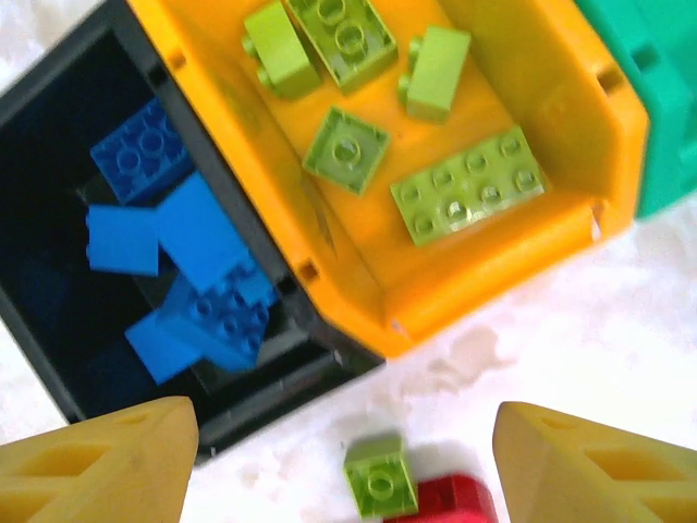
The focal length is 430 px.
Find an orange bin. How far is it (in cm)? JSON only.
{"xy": [490, 272], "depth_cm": 17.8}
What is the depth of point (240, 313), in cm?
20.8
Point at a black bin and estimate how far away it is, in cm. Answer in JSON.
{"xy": [49, 283], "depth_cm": 19.6}
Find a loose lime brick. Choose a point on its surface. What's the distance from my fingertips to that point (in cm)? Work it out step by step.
Where the fingertips would meet: at (345, 421), depth ≈ 9.4 cm
Loose lime brick: at (381, 474), depth ≈ 22.0 cm
Ahead = object depth - fingertip depth = 22.0 - 9.4 = 12.6 cm
Right of the fingertips ≈ 2.0 cm
Down from the fingertips ≈ 7.4 cm
Distance = √(ahead² + right² + down²) = √(12.6² + 2.0² + 7.4²) = 14.7 cm
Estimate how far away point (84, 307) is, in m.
0.206
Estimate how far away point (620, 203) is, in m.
0.160
